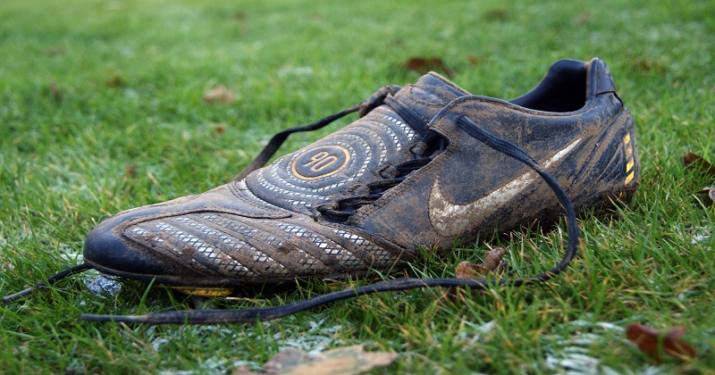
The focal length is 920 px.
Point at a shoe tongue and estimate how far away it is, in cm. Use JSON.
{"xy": [351, 152], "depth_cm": 47.2}
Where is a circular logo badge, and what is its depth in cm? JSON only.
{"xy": [321, 162], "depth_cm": 47.4}
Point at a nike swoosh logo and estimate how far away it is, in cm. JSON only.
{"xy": [484, 204], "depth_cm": 45.8}
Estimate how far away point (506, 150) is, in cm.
44.9
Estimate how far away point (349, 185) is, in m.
0.46
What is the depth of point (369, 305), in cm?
42.1
